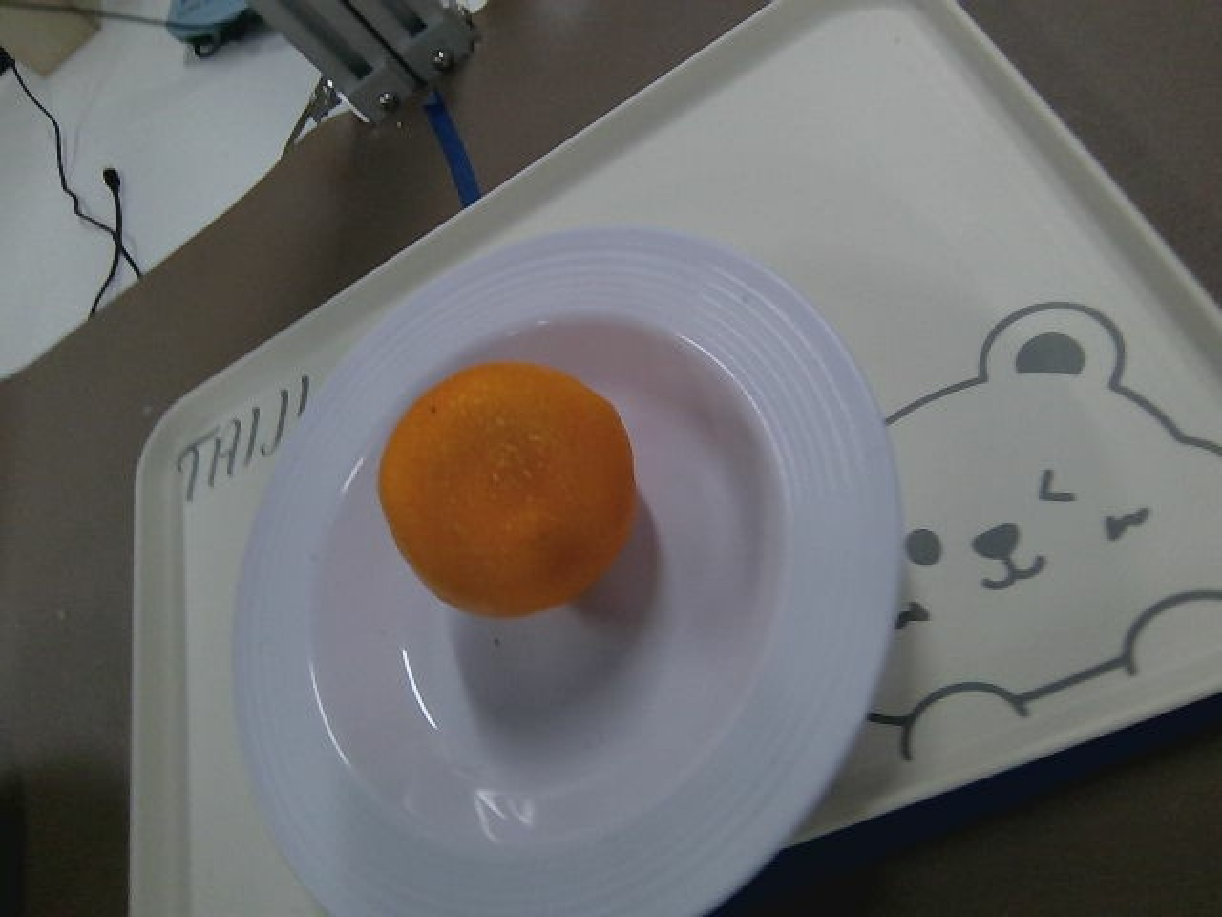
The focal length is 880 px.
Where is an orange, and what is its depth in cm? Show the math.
Location: (506, 486)
Edge pixels: (389, 527), (630, 447)
Size in pixels = √((630 - 389)² + (527 - 447)²) = 254 px
Actual size ≈ 6.6 cm
Depth = focal length × actual size / size in pixels = 880 × 6.6 / 254 = 22.9 cm
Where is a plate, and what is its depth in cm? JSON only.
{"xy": [613, 753], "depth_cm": 24.2}
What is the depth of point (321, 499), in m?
0.296
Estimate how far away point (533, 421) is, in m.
0.221
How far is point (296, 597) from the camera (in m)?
0.286
